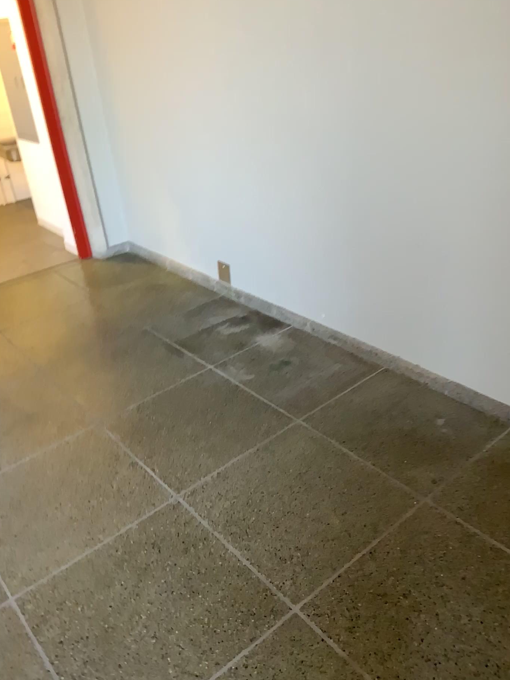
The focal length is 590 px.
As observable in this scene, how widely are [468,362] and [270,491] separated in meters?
1.07

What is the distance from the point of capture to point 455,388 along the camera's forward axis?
2.78 meters

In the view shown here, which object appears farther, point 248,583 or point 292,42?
point 292,42

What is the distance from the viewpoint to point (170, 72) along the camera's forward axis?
3.58 m

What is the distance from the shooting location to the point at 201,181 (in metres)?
3.76

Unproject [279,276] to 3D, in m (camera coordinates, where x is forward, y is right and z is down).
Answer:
(3.50, 0.14, -0.38)

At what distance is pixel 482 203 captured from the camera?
2315 mm

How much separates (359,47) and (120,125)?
7.80 feet

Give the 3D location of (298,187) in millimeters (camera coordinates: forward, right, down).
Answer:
(3097, 229, -801)

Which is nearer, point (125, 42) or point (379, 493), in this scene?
point (379, 493)

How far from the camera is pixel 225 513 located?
7.51 ft

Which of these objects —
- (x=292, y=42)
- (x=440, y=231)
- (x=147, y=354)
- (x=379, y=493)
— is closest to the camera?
(x=379, y=493)

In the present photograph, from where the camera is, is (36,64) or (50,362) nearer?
(50,362)

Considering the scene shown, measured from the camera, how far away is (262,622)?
6.15ft

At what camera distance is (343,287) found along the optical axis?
3124 millimetres

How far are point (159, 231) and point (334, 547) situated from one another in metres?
2.97

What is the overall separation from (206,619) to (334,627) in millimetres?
405

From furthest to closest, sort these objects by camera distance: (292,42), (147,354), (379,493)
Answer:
(147,354) > (292,42) > (379,493)

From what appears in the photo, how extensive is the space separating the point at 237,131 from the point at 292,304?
3.38 ft

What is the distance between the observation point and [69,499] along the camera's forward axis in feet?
7.96

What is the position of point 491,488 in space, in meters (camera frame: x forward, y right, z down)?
(2.27, 0.90, 0.56)

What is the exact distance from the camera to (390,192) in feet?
8.69

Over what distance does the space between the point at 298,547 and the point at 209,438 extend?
753 millimetres
